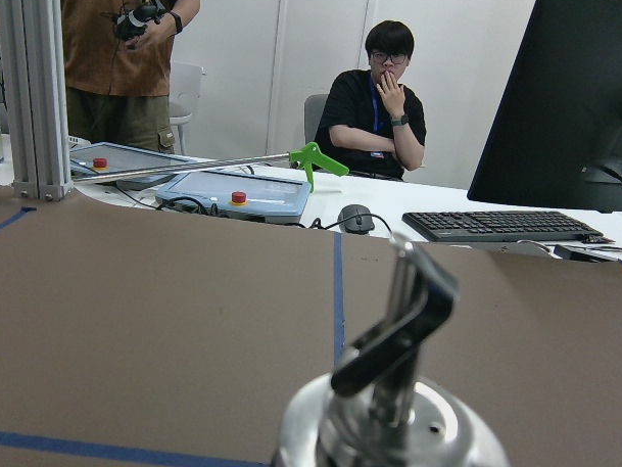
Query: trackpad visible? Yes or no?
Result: No.
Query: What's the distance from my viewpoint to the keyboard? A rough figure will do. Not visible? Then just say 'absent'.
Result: 1.03 metres.
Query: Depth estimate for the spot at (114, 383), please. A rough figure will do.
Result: 0.34 metres.
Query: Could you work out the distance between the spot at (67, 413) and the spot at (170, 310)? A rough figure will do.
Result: 0.14 metres.
